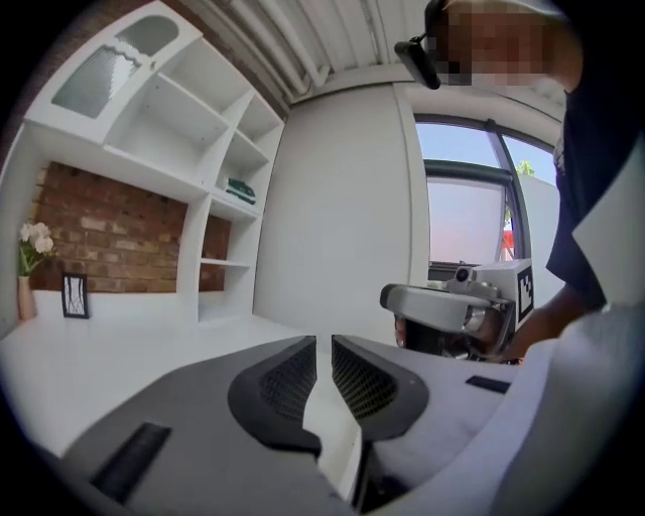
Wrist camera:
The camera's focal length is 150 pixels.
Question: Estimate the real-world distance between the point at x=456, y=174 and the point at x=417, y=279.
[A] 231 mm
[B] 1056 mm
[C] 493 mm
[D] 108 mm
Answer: B

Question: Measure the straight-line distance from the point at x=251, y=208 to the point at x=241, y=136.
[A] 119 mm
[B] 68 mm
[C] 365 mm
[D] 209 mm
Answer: C

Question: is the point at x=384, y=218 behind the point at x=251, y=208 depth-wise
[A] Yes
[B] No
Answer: A

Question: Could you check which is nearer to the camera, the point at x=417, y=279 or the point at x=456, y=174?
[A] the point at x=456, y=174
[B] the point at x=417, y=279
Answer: B

